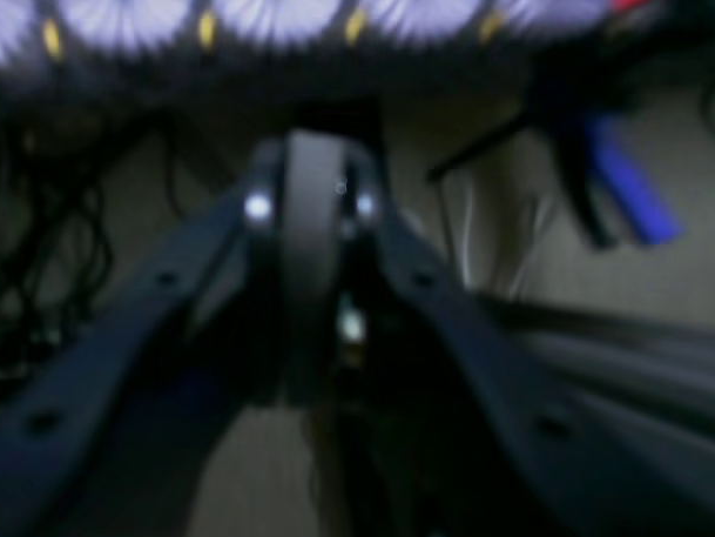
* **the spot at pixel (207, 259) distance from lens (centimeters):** 8.9
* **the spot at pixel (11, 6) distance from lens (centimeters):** 15.0
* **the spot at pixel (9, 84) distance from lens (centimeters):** 15.5
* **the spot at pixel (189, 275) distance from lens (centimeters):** 8.6
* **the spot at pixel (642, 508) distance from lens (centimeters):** 5.8
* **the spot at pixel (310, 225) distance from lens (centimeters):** 10.2
